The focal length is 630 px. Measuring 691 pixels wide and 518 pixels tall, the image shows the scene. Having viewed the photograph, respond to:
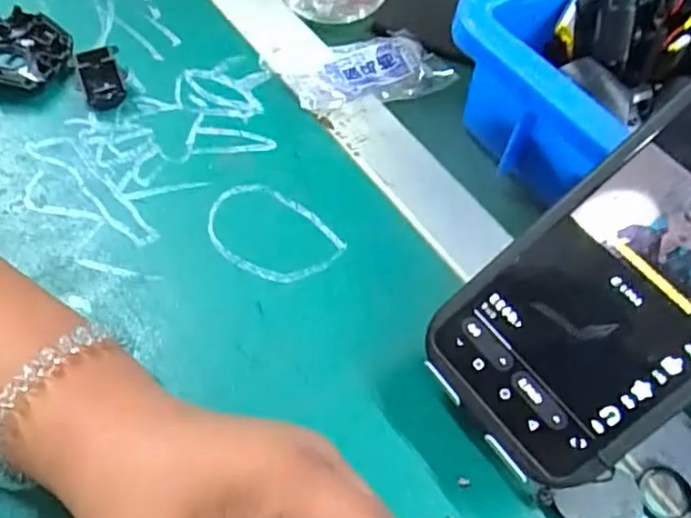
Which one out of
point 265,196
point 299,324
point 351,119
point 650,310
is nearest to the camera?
point 650,310

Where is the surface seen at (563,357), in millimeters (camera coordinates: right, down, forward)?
(84, 38, 251)

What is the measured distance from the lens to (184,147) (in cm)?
33.8

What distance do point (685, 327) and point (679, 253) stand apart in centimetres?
2.7

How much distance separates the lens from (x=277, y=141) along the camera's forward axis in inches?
13.76

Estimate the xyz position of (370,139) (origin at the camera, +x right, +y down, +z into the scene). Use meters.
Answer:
(0.014, -0.068, 0.360)

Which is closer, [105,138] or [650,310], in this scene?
[650,310]

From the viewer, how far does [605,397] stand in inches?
9.57

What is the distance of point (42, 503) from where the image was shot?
0.245m

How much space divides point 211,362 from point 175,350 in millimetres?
18

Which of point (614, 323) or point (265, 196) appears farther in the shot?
point (265, 196)

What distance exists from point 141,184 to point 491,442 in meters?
0.211

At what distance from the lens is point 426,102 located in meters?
0.384

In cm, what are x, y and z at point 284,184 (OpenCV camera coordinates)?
(-3.3, -4.0, 33.5)

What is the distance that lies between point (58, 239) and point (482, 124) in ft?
0.757

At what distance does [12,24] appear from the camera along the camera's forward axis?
35.8 cm

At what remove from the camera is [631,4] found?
1.123 feet

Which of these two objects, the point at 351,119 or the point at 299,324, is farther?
the point at 351,119

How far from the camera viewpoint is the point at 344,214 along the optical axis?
1.080ft

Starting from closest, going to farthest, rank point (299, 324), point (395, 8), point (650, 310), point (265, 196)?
point (650, 310), point (299, 324), point (265, 196), point (395, 8)

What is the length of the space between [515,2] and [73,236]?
0.255 meters

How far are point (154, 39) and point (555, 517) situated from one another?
33.6 centimetres

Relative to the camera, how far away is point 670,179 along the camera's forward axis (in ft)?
0.811
